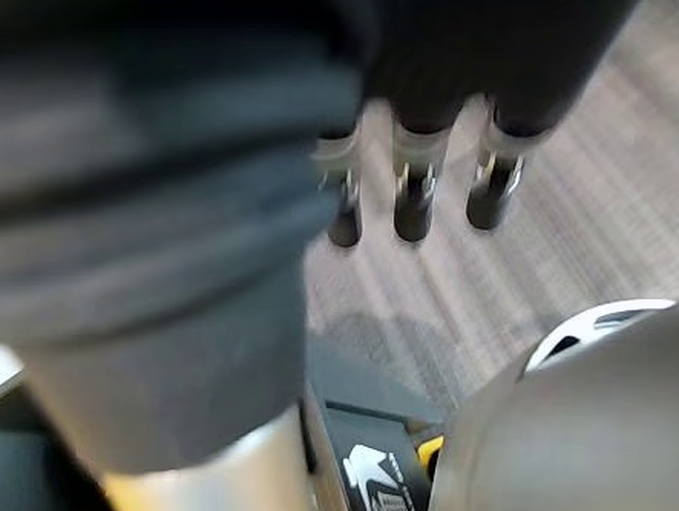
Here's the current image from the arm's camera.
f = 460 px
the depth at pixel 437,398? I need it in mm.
563 mm

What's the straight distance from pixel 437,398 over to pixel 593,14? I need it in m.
0.551 m

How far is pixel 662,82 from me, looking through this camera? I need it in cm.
56.8 cm

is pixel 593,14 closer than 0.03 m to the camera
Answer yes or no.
no

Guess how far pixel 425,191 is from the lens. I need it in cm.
15.6 cm

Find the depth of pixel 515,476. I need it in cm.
6.5 cm

